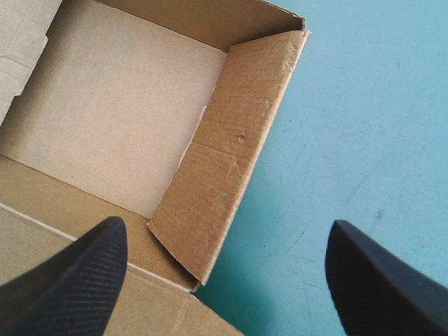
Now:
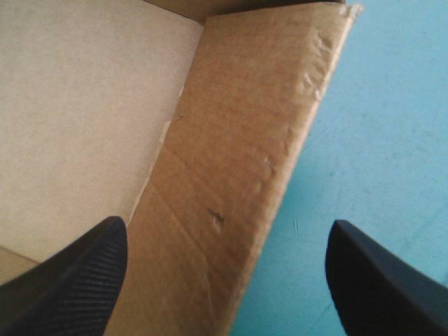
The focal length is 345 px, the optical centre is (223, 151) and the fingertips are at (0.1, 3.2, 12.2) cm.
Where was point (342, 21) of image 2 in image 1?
[302, 38]
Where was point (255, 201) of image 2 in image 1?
[262, 119]
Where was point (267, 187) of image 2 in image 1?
[267, 112]
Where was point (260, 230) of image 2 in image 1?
[264, 131]
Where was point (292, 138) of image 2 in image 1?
[280, 89]
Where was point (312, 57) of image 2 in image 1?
[289, 54]
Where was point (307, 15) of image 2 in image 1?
[287, 37]
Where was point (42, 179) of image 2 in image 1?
[115, 146]
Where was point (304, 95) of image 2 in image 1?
[285, 70]
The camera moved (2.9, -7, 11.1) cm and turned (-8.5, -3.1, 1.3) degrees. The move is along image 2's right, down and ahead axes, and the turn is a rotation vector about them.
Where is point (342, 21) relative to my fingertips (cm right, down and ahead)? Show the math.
Match in image 1: (302, 38)
Lens distortion: small
Corrected for the turn = (302, 38) rotated by (8.5, 3.1, -1.3) degrees = (324, -26)
Shift in y = -26 - 21 = -47 px
Pixels from centre = -26 - 151 = -177 px
Depth = (focal length * move down - pixels from centre * move ahead) / shift = (345 * (-7) - (-177) * 11.1) / (-47) = (-2415 - (-1964.7)) / (-47) = -450.3 / (-47) = 9.6 cm
Right of the camera = (x - centre x) * depth / focal length = (342 - 223) * 9.6 / 345 = 3.3 cm
Down from the camera = (y - centre y) * depth / focal length = (21 - 151) * 9.6 / 345 = -3.6 cm
From the fingertips = (right, down, depth) - fingertips = (3.3, -3.6, 9.6) - (0.1, 3.2, 12.2) = (3.2, -6.8, -2.6) cm
Between the fingers? no
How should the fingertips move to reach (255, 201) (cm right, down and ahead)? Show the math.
Match in image 1: (262, 119)
Lens distortion: small
Corrected for the turn = (262, 119) rotated by (8.5, 3.1, -1.3) degrees = (281, 65)
Shift in y = 65 - 201 = -136 px
Pixels from centre = 65 - 151 = -86 px
Depth = (focal length * move down - pixels from centre * move ahead) / shift = (345 * (-7) - (-86) * 11.1) / (-136) = (-2415 - (-954.6)) / (-136) = -1460.4 / (-136) = 10.7 cm
Right of the camera = (x - centre x) * depth / focal length = (255 - 223) * 10.7 / 345 = 1.0 cm
Down from the camera = (y - centre y) * depth / focal length = (201 - 151) * 10.7 / 345 = 1.6 cm
From the fingertips = (right, down, depth) - fingertips = (1.0, 1.6, 10.7) - (0.1, 3.2, 12.2) = (0.9, -1.6, -1.5) cm
Between the fingers? no
